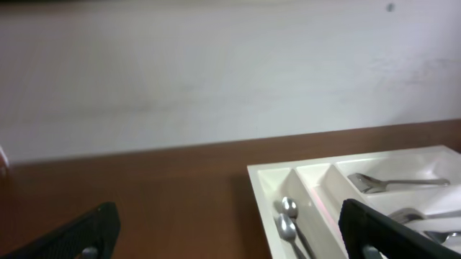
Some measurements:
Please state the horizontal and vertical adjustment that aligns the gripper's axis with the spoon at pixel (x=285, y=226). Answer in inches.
right by 3.5 in, then down by 9.1 in
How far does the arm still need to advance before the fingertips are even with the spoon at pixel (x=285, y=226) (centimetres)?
19.8 cm
